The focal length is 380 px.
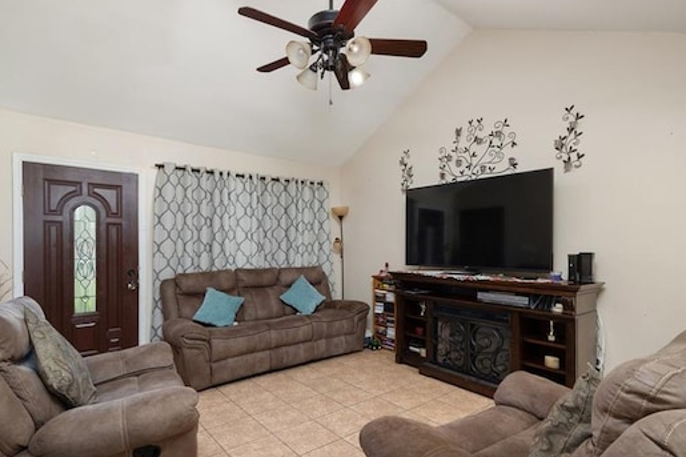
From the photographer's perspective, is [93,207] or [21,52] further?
[93,207]

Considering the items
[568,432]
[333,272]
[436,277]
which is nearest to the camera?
[568,432]

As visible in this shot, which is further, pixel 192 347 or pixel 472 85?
pixel 472 85

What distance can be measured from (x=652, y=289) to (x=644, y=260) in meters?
0.22

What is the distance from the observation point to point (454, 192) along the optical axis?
12.3ft

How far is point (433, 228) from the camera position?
3951mm

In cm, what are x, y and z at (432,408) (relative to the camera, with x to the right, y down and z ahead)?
(69, 141, 291)

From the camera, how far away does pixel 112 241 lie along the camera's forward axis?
3.72m

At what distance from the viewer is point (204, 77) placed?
11.6 ft

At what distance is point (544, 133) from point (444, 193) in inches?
38.9

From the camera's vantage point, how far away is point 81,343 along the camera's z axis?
3509 mm

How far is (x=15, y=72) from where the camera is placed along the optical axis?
2.99 metres

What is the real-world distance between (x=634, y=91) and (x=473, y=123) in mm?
1304

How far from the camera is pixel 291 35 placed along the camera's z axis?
3.29 m

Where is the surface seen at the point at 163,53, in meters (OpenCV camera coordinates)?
(-1.51, -1.45, 3.20)

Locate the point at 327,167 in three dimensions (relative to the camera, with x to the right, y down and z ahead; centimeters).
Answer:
(-24, -87, 546)

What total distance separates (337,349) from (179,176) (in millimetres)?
2570

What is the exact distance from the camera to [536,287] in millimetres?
2885

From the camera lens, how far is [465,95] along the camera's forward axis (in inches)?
156

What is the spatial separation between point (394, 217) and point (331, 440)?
9.27 feet

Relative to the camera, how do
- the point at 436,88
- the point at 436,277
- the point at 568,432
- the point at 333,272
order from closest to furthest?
1. the point at 568,432
2. the point at 436,277
3. the point at 436,88
4. the point at 333,272

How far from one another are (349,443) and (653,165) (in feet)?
9.38
